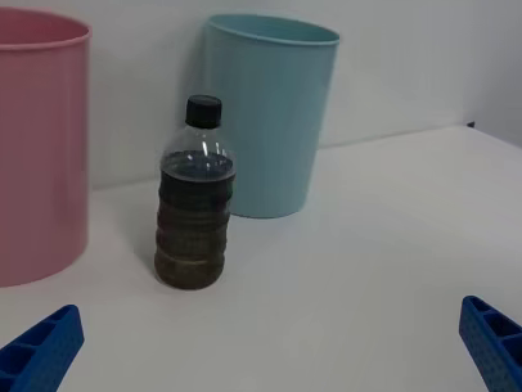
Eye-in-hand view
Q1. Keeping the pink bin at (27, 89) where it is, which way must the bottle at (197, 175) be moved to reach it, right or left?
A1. left

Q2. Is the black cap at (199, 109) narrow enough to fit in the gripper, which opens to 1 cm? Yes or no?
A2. no

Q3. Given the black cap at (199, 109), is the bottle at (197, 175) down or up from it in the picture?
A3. down

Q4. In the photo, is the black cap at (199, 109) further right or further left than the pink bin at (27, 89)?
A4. right

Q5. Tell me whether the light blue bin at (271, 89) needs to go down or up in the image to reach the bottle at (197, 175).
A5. down

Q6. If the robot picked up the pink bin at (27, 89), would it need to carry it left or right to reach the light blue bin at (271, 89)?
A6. right

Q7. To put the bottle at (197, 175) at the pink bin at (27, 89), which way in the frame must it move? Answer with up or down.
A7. up

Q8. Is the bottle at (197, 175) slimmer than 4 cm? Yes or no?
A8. no

